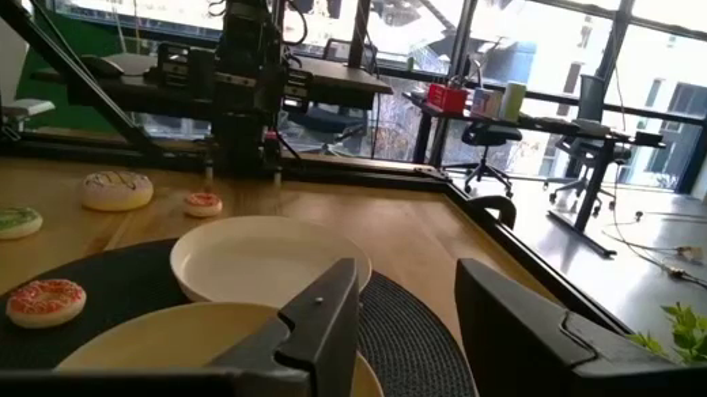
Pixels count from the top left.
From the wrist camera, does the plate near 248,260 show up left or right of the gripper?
left
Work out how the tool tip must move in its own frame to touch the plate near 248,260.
14.4cm to the left, 17.0cm down, 32.1cm forward
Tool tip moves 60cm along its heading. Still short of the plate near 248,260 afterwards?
no
